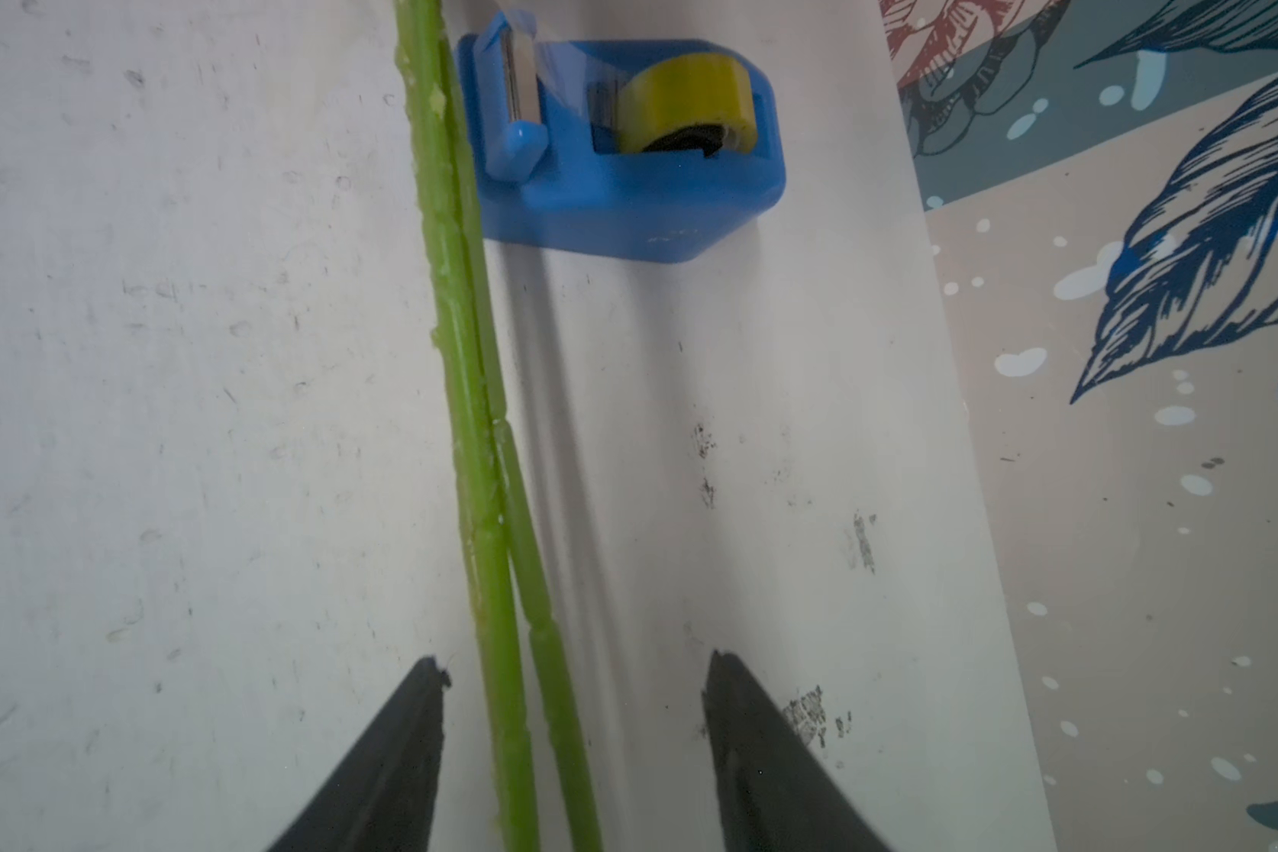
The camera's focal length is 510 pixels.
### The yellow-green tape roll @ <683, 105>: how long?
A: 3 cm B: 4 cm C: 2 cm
B

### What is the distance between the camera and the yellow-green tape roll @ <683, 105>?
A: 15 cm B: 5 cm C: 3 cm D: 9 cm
A

